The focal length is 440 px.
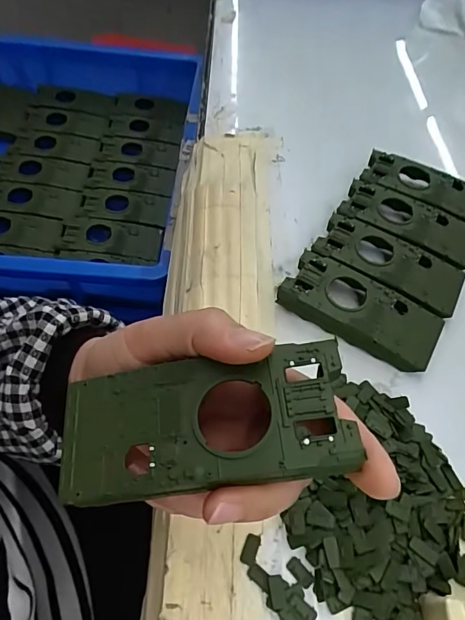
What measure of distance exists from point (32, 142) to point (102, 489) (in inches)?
20.00

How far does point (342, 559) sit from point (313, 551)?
0.01m

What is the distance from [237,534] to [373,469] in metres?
0.11

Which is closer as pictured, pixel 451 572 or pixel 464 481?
pixel 451 572

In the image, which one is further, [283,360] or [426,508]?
[426,508]

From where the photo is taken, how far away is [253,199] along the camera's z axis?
0.38m

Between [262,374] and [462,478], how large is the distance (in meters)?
0.17

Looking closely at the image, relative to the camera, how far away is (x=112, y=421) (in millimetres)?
161

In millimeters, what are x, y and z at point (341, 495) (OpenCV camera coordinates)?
(56, 96, 229)

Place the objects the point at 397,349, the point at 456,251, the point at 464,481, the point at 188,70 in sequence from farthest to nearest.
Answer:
the point at 188,70 > the point at 456,251 > the point at 397,349 > the point at 464,481

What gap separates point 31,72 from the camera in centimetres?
59.9

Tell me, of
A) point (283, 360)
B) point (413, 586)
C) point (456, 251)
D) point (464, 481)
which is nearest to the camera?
point (283, 360)

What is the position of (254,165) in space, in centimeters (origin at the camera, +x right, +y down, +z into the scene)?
(1.9, -12.9, 39.7)

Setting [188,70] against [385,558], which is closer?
[385,558]

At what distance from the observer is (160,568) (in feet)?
0.72

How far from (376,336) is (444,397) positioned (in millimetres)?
56

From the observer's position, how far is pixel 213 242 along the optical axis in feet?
1.11

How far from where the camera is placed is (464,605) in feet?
0.62

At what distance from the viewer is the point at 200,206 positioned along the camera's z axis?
1.191 feet

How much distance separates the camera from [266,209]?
37.4 cm

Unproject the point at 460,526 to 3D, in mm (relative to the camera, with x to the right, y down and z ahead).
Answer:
(121, 114, 235)

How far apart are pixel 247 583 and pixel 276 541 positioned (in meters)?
0.02

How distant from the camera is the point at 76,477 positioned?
15.4 cm
